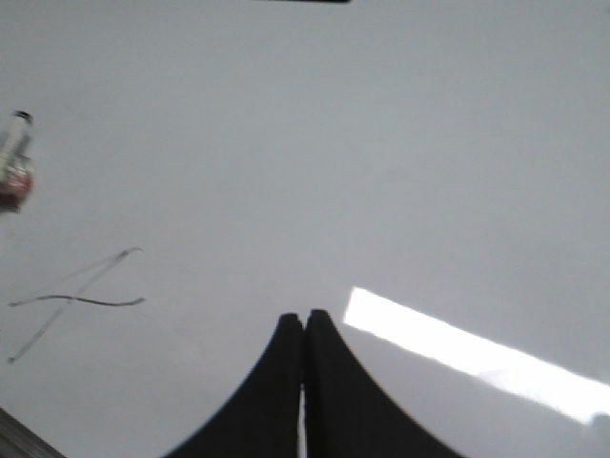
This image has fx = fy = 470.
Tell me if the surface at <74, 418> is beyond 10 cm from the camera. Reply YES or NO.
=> YES
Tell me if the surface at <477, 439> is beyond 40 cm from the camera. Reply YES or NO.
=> NO
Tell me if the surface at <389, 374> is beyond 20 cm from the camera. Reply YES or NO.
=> YES
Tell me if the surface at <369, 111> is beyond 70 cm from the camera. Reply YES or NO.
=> NO
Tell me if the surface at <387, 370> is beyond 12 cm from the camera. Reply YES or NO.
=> YES
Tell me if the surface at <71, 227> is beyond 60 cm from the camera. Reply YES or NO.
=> NO
